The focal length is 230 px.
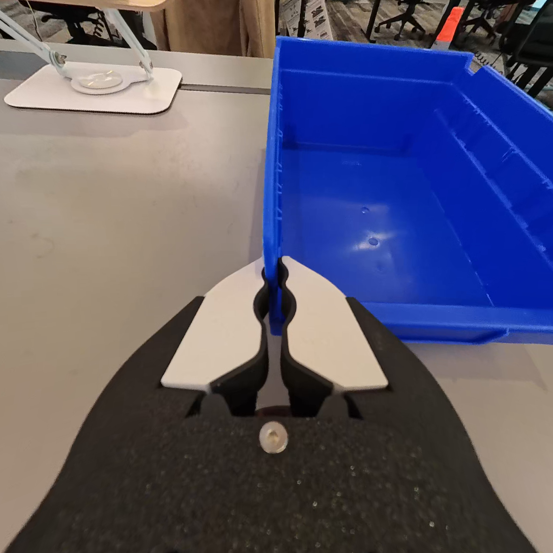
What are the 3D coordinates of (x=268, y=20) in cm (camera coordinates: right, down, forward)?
(-4.1, -128.2, 116.0)

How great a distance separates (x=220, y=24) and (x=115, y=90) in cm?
135.9

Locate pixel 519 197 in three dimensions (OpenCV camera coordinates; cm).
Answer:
(19.9, -6.5, 19.1)

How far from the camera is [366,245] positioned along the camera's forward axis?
233 millimetres

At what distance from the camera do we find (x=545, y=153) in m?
0.177

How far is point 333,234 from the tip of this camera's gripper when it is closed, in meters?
0.117

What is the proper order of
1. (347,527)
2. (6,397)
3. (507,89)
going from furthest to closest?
(507,89)
(6,397)
(347,527)

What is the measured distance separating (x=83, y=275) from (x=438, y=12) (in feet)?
20.978

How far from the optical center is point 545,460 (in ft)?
0.476

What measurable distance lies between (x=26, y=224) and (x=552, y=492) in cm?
44.4

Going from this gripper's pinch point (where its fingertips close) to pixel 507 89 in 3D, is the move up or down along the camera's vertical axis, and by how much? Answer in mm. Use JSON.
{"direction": "up", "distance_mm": 159}

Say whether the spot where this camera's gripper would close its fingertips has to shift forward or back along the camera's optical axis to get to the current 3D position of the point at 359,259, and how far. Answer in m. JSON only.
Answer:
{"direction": "forward", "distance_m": 0.079}

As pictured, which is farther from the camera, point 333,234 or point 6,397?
point 333,234

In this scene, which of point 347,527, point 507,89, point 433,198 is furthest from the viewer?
point 433,198

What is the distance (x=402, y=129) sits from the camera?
308 mm

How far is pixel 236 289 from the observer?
0.325 ft

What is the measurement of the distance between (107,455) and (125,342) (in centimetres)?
14.0

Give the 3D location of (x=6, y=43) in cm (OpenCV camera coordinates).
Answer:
(-52.2, -45.1, 44.8)

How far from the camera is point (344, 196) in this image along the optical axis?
0.269 m

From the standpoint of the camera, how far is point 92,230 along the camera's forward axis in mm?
221

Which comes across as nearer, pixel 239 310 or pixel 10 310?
pixel 239 310

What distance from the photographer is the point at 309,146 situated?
0.319 meters

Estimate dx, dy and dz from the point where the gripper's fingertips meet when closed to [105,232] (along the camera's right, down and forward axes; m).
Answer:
(-0.162, -0.033, 0.077)

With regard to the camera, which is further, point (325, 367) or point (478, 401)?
point (478, 401)

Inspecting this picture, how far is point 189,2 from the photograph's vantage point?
3.770ft

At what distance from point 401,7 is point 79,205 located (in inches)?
245.62

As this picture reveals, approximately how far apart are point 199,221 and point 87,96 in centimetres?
31.7
